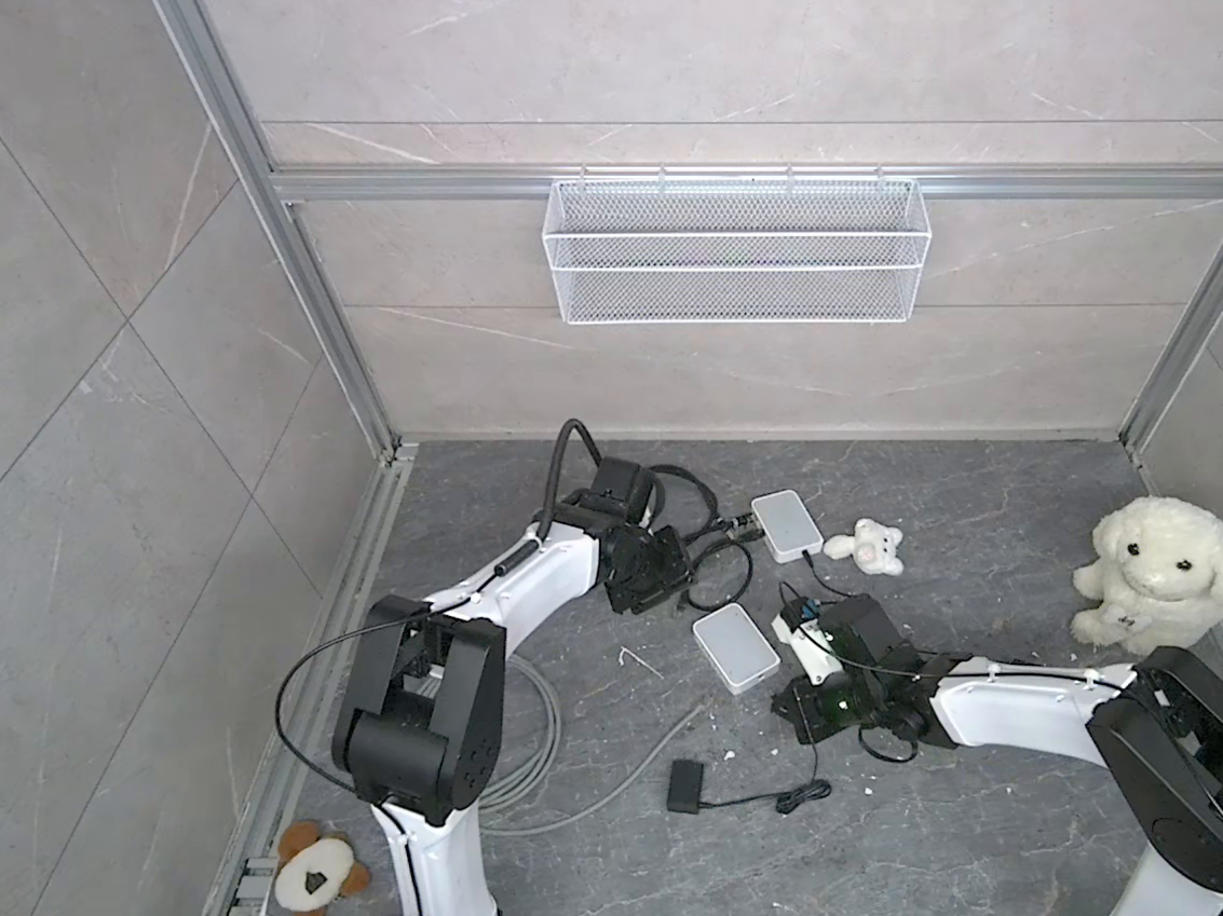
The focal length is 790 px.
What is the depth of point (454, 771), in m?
0.50
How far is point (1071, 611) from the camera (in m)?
1.03
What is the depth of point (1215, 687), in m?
0.52
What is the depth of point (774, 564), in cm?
107.6
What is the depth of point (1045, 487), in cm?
118.2
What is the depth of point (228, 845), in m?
0.90
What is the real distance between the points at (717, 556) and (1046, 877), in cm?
54.3
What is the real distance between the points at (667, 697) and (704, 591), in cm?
16.2
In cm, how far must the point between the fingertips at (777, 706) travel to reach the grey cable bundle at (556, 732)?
25.9
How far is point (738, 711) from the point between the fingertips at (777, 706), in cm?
5.0
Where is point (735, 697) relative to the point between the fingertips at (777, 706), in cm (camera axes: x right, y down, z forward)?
-4.9, -0.4, 2.7
